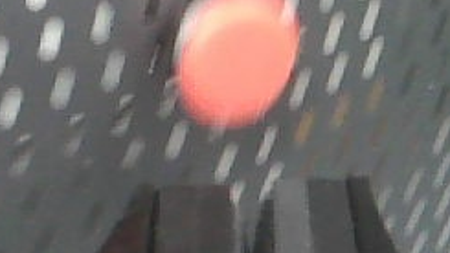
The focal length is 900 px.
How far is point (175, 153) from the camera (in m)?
0.286
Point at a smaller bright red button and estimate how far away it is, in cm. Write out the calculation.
Pixel: (237, 50)
Endpoints: (173, 53), (298, 53)
Span in the image = 298 - 173 = 125 px
Physical span: about 3.8 cm
Depth = focal length * physical span / span in the image = 900 * 3.8 / 125 = 27.4 cm
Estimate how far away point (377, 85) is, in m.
0.324
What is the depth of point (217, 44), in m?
0.254
